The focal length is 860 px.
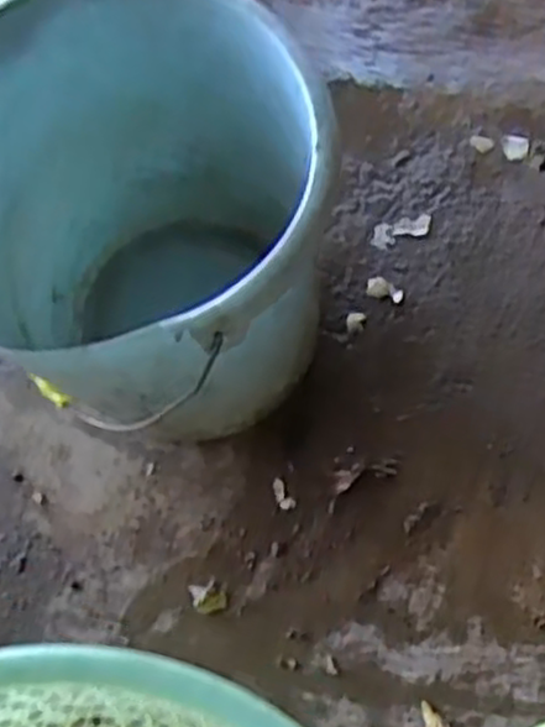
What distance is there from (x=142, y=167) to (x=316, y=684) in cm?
49.9

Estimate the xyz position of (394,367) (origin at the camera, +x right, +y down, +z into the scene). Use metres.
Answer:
(0.123, 0.008, 0.866)

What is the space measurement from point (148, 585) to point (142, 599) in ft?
0.046

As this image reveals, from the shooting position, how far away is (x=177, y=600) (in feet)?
2.681

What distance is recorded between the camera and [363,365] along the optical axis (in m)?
0.871

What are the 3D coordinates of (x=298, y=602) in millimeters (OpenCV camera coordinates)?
(24, 229, 802)

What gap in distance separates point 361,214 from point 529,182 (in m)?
0.176

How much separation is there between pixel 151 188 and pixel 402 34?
1.140 ft

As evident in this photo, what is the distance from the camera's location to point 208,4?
2.296ft

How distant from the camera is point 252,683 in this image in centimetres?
77.4

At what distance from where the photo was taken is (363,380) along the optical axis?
865mm

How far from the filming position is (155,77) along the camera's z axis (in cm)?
77.0

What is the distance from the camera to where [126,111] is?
80.9 centimetres

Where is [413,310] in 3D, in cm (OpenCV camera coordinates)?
(14.3, -4.8, 87.9)

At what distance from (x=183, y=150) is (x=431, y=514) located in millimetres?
397

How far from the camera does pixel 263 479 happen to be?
2.789ft

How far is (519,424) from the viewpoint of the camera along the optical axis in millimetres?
830
